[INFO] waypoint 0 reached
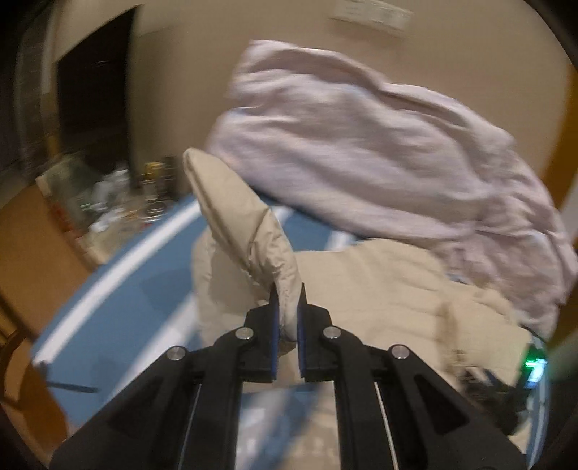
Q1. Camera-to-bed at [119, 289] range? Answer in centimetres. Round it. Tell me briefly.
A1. 23 cm or so.

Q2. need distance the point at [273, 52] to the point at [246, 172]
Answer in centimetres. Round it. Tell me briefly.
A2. roughly 27 cm

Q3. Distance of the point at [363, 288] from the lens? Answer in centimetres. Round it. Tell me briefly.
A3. 30 cm, roughly.

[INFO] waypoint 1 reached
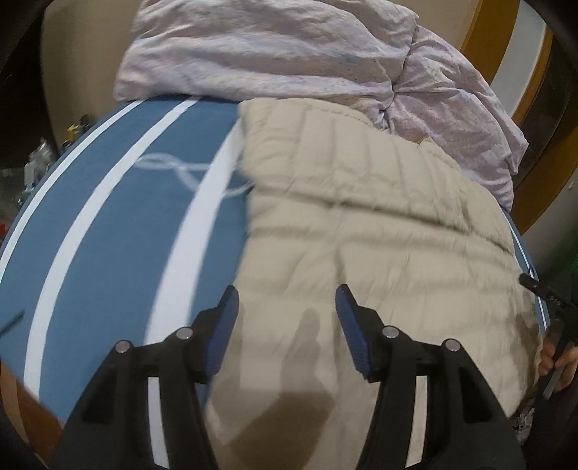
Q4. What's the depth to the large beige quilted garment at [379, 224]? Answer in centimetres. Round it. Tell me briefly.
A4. 20 cm from the camera.

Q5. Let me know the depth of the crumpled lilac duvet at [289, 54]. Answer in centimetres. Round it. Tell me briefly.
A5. 32 cm, roughly.

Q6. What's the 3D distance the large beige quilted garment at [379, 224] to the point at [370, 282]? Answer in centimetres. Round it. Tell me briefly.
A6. They're about 6 cm apart.

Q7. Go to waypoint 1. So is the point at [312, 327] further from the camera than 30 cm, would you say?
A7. no

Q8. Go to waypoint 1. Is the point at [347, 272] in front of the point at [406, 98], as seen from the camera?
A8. yes

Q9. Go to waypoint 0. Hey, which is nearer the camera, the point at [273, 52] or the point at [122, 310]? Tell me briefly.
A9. The point at [122, 310] is nearer the lens.

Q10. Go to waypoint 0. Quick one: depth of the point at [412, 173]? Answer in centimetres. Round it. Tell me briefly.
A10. Roughly 35 cm.

